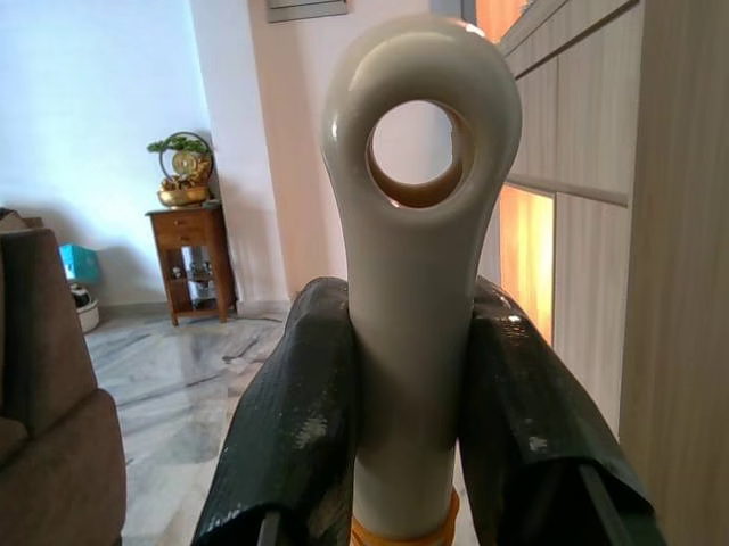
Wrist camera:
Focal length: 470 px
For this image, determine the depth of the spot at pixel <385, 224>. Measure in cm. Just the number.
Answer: 6.5
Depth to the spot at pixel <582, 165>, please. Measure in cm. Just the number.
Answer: 98.1
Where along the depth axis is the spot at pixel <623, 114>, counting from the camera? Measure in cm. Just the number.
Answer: 80.7
